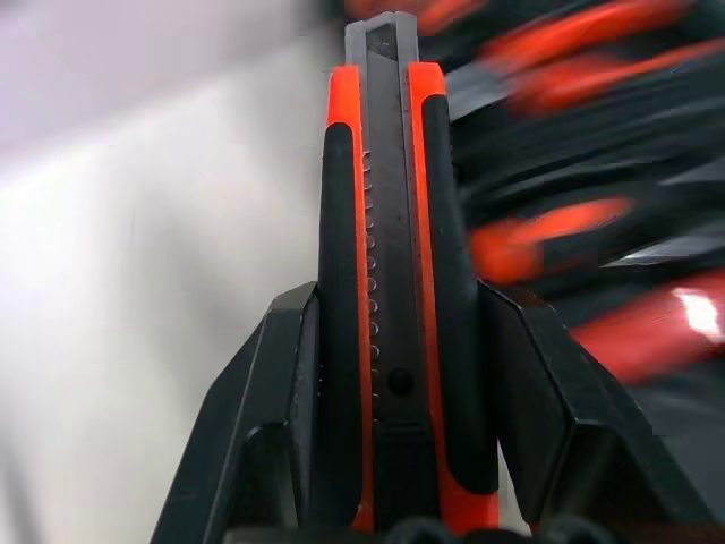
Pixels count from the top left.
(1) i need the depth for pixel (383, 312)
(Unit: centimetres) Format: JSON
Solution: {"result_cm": 8.9}
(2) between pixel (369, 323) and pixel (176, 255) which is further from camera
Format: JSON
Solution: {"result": "pixel (176, 255)"}
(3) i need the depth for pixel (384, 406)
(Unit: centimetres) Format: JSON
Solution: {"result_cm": 8.1}
